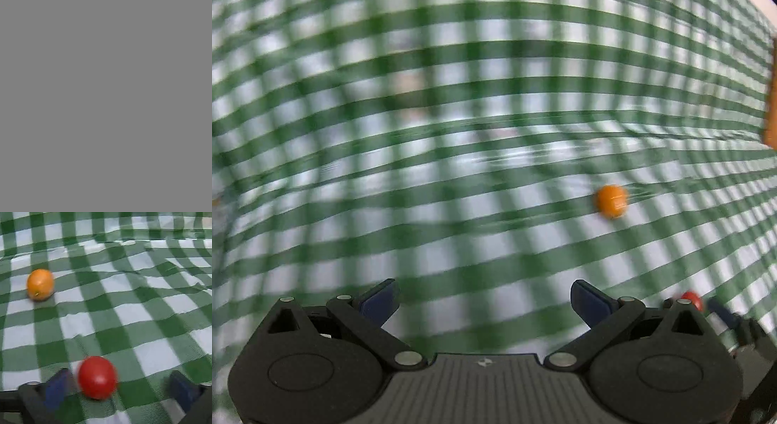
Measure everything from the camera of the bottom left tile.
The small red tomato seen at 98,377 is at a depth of 12.5 cm.
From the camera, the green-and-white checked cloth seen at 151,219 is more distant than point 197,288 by 15.7 cm.
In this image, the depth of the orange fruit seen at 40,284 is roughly 23.9 cm.
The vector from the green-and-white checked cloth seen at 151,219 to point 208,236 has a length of 16.1 cm.
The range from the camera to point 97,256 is 32.6 cm.
